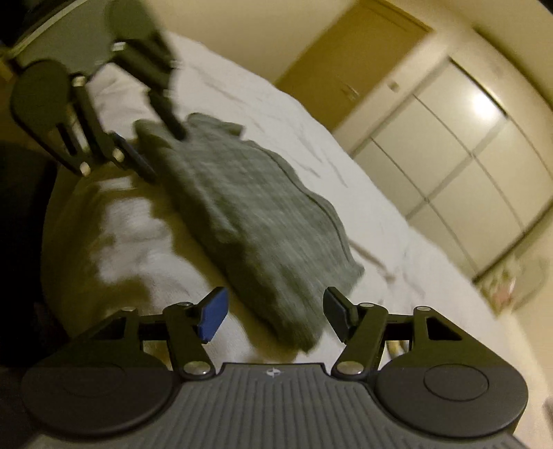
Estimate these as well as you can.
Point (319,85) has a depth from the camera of 8.6 ft.
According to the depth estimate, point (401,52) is 6.7 ft from the camera.
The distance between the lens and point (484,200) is 6.0 ft.
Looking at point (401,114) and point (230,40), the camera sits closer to point (230,40).
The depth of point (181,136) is 0.7 ft.
